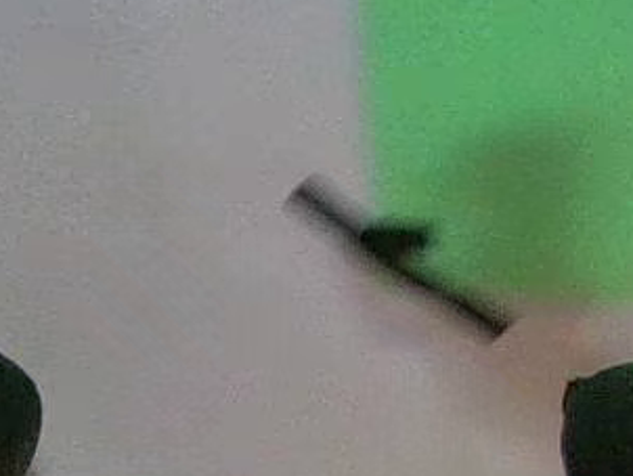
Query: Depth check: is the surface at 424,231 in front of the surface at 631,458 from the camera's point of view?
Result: Nope
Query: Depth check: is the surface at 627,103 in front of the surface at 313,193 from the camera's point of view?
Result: Yep
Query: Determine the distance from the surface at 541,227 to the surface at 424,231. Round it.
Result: About 5 cm, straight-line.
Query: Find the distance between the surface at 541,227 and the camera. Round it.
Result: It's 37 cm away.
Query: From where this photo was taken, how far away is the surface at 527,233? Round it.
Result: It's roughly 38 cm from the lens.
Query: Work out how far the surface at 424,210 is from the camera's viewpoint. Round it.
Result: Depth: 38 cm.
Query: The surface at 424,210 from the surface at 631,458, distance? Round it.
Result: ~30 cm
